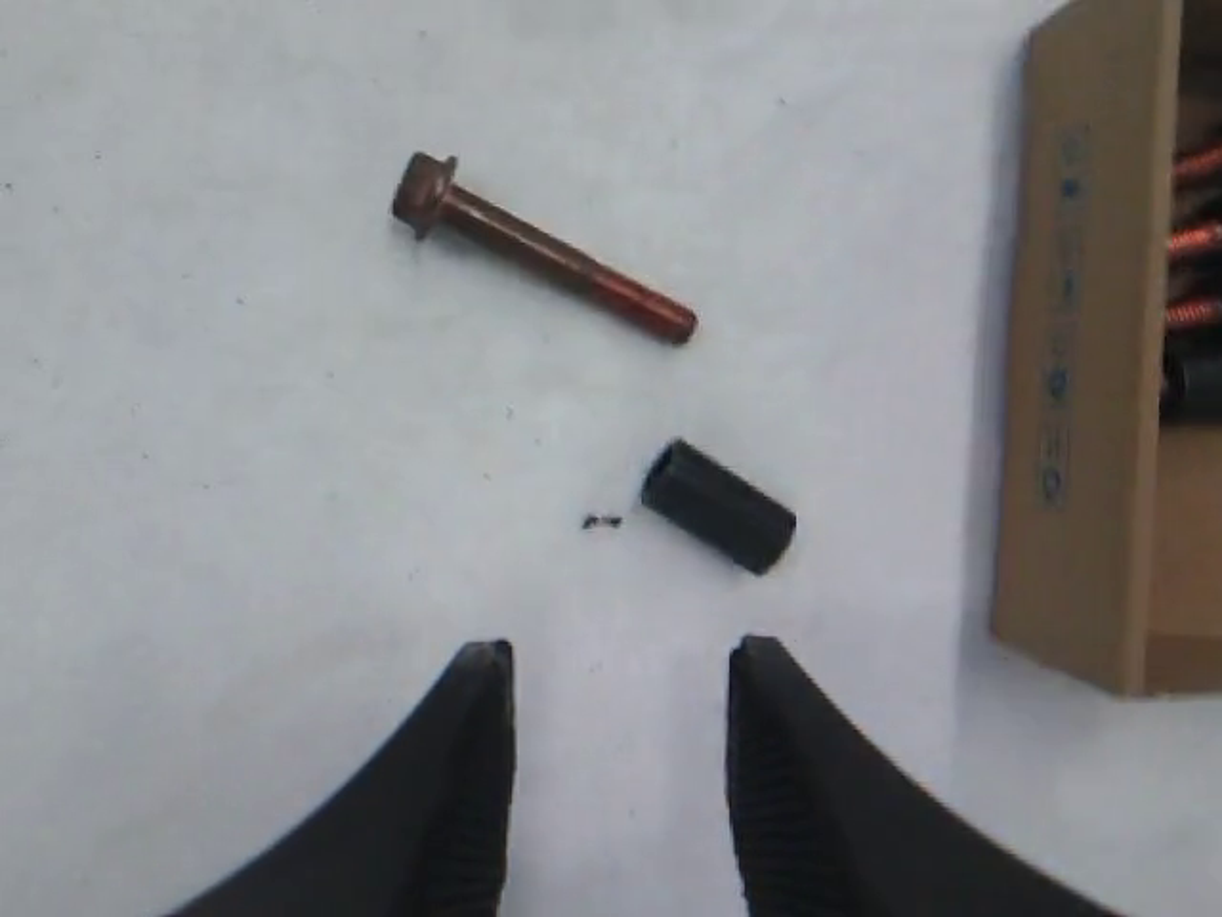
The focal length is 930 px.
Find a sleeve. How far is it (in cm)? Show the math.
Position in the image: (716, 507)
Opposite edges: (651, 465), (784, 551)
Apparent span = sqrt((784 - 651)**2 + (551 - 465)**2) = 158 px
Actual span ~ 3.7 cm
Distance = focal length * actual span / apparent span = 930 * 3.7 / 158 = 21.8 cm
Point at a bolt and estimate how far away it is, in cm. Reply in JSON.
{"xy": [543, 251], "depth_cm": 21.2}
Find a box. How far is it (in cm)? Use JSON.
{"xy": [1079, 381], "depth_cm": 20.7}
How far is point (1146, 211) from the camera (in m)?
0.189
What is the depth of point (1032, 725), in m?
0.242
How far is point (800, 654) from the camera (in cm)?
23.2
